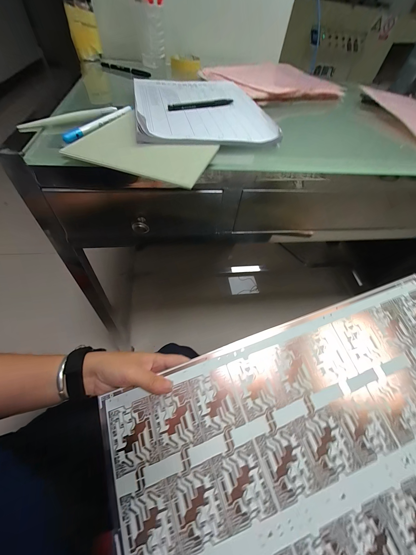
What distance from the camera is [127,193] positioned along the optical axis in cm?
32.1

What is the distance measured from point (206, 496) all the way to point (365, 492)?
173 millimetres

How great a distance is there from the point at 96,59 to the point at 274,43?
0.759m

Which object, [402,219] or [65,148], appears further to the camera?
[402,219]

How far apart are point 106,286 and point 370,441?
0.689 m

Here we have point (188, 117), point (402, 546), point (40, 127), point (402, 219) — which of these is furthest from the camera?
point (402, 219)

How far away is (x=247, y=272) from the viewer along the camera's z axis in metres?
0.996

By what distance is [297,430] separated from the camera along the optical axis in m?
0.259

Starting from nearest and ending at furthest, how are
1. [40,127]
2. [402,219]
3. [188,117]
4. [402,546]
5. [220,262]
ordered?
[402,546], [40,127], [188,117], [402,219], [220,262]

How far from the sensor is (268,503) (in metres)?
0.234

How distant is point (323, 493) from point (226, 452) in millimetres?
112

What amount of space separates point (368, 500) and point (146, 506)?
9.44 inches

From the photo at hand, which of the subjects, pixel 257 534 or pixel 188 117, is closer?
pixel 257 534

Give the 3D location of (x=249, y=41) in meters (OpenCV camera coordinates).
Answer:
(0.153, -0.865, 0.801)

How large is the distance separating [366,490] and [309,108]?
70.0 cm

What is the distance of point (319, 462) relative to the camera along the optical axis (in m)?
0.248

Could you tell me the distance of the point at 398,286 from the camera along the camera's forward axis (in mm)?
331

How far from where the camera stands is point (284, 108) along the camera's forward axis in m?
0.495

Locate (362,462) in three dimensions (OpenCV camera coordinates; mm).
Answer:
(176, 211, 249)

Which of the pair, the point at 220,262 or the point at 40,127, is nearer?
the point at 40,127

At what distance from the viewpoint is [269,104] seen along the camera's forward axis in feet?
1.552

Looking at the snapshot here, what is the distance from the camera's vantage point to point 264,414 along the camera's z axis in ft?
0.864

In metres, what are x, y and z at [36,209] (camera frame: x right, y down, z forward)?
(-0.246, -0.098, 0.314)
